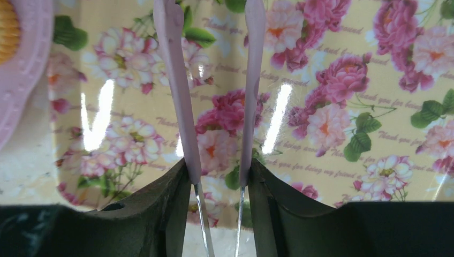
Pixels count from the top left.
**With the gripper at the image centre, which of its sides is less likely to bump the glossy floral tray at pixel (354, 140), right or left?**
left

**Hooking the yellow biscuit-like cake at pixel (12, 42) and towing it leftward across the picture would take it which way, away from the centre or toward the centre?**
away from the centre

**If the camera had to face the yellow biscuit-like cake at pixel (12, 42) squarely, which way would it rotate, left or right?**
left

